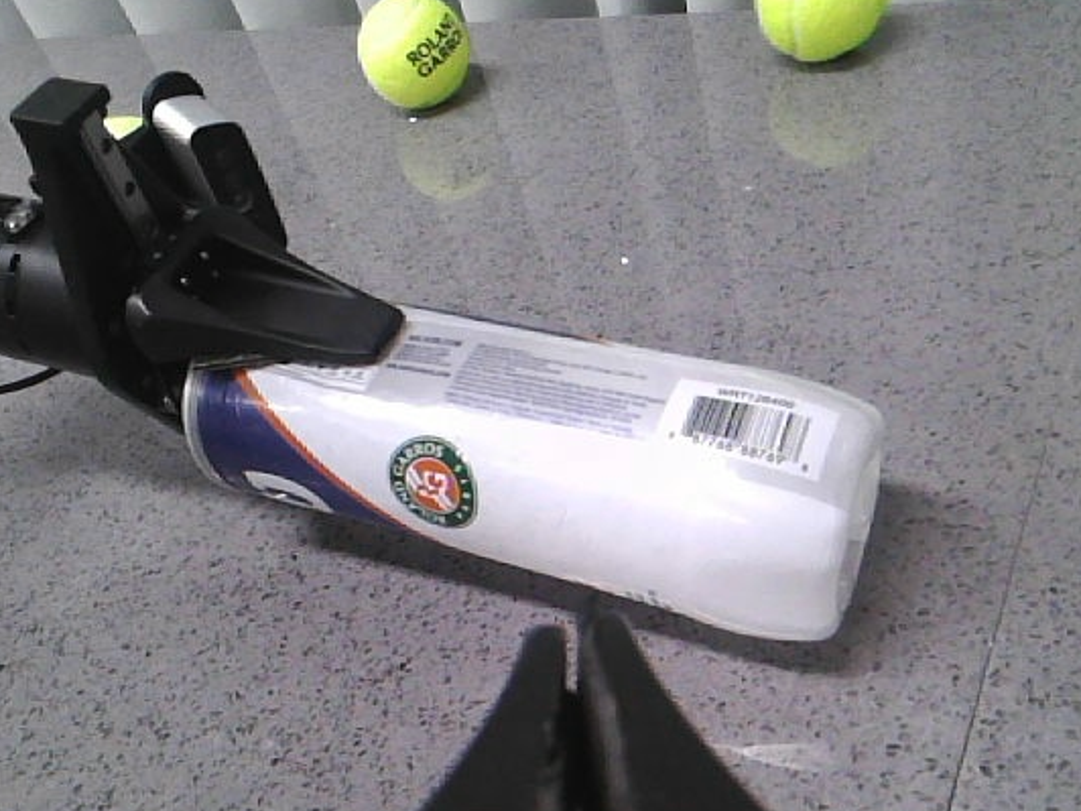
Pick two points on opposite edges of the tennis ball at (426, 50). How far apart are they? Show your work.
True size ≈ 6.5 cm
Endpoints: (358, 50), (468, 50)
Size in pixels = 468 − 358 = 110 px
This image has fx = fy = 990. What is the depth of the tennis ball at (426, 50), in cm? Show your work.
Depth = focal length × true size ÷ size in pixels = 990 × 6.5 ÷ 110 = 58.5 cm
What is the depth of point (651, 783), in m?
0.079
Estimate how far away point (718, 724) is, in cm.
26.6
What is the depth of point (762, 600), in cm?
24.7
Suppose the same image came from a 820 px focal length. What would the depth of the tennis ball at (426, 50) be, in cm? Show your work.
Depth = focal length × true size ÷ size in pixels = 820 × 6.5 ÷ 110 = 48.5 cm
